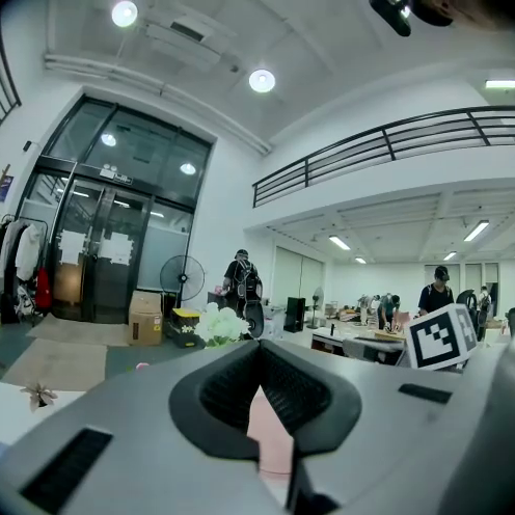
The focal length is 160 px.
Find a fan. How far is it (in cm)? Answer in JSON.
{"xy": [182, 274], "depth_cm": 269.5}
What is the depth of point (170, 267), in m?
3.04
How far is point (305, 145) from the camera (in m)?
3.18
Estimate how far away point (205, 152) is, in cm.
371.9
